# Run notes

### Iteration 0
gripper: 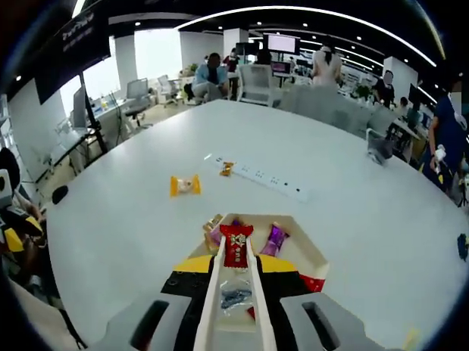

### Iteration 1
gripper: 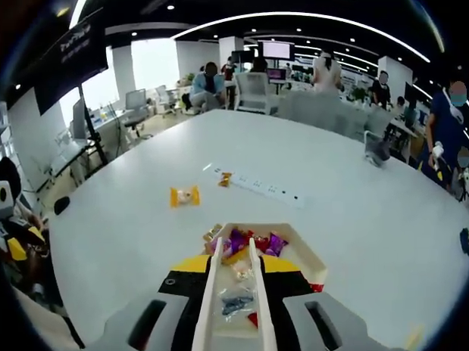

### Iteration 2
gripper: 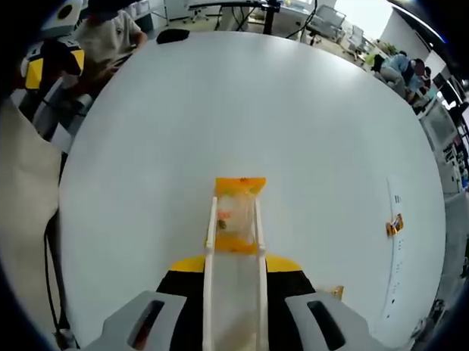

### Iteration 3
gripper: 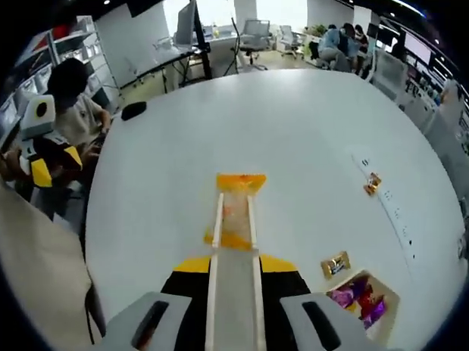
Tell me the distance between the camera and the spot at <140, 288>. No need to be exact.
16cm

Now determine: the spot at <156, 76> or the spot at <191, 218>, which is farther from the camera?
the spot at <156, 76>

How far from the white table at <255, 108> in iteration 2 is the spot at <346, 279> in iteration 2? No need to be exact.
26cm

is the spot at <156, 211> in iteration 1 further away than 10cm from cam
yes

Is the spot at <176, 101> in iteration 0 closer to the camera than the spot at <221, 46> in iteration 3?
no

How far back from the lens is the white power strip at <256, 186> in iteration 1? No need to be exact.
41cm

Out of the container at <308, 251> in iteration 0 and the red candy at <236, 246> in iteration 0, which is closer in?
the red candy

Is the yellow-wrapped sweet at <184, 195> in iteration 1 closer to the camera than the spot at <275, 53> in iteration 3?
yes

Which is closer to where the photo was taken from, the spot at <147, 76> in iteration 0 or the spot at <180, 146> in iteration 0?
the spot at <180, 146> in iteration 0

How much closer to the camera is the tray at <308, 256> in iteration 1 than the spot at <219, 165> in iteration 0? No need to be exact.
21cm

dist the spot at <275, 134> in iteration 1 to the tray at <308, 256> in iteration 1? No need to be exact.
55cm

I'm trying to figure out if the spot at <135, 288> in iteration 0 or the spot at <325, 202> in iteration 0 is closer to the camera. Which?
the spot at <135, 288> in iteration 0

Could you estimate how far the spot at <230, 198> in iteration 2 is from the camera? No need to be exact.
14cm

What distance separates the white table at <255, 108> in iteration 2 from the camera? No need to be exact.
21cm

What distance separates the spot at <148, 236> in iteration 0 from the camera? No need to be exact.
27cm

